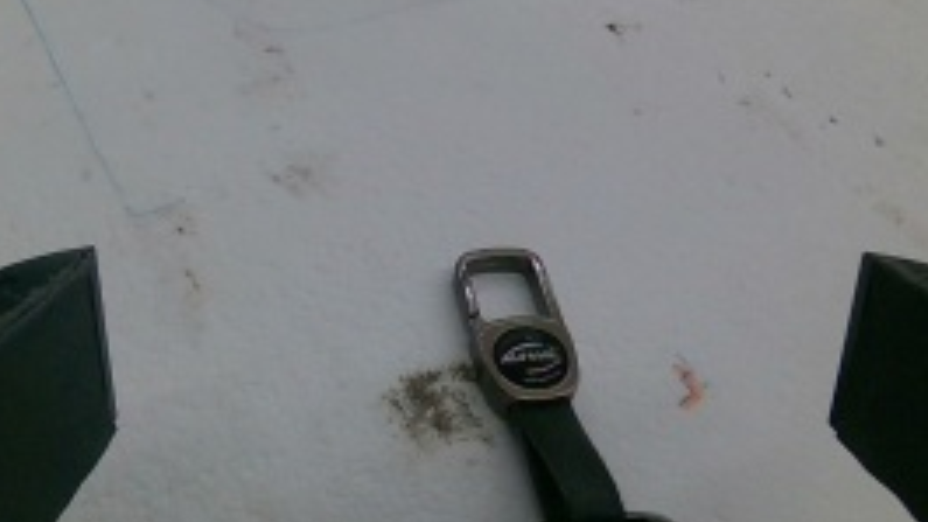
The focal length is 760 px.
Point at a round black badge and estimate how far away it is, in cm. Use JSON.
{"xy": [534, 359], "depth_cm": 15.8}
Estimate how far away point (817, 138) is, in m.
0.228
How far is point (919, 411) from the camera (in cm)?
8.2
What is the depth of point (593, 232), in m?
0.195
